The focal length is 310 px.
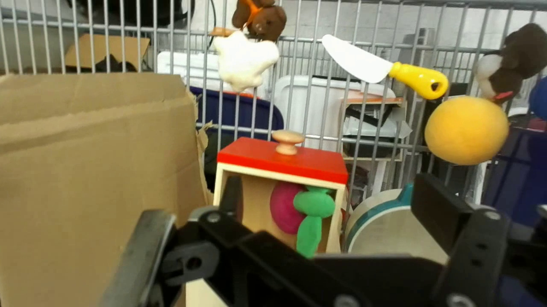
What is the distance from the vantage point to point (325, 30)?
0.989m

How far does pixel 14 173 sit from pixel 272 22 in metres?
0.240

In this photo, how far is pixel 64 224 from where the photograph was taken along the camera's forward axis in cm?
22.2

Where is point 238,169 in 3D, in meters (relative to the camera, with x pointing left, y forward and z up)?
(0.030, 0.275, -0.015)

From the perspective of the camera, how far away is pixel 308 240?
0.871ft

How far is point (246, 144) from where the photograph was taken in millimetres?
330

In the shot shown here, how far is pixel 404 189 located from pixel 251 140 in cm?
16.8

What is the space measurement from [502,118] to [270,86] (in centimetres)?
55.1

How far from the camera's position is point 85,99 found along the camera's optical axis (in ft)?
0.766

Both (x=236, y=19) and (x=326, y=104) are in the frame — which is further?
(x=326, y=104)

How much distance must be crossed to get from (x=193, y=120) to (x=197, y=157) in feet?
0.152

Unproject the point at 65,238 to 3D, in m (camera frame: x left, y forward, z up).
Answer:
(0.148, 0.224, -0.061)

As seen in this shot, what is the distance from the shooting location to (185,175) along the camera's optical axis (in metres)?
0.356

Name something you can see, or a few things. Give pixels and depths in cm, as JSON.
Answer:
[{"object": "cardboard box", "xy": [94, 183], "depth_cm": 24.0}, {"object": "purple plushy", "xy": [283, 208], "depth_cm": 30.7}, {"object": "open drawer", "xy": [314, 161], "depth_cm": 29.4}]

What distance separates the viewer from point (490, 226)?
0.113m

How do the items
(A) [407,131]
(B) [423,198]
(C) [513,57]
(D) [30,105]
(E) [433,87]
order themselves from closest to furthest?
(B) [423,198], (D) [30,105], (C) [513,57], (E) [433,87], (A) [407,131]

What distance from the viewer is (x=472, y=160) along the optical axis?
28.4 centimetres

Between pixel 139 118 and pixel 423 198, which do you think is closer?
pixel 423 198
